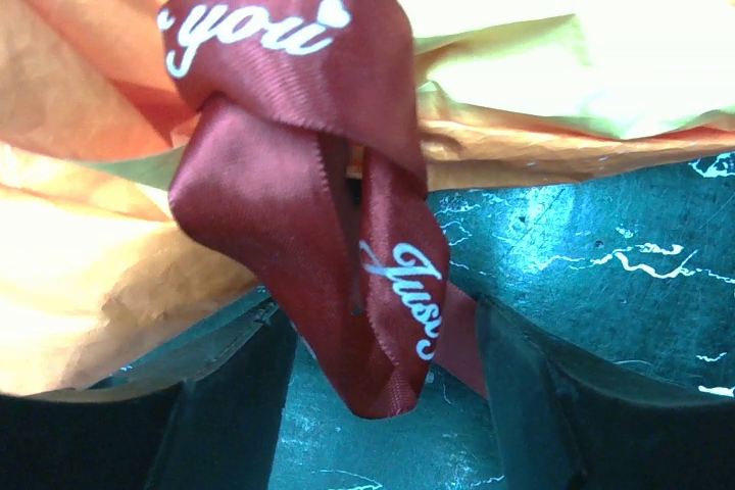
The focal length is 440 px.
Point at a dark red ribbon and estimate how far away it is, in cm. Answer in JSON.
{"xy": [293, 71], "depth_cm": 5.9}
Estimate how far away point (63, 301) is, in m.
0.090
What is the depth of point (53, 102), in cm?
6.2
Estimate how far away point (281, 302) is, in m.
0.082
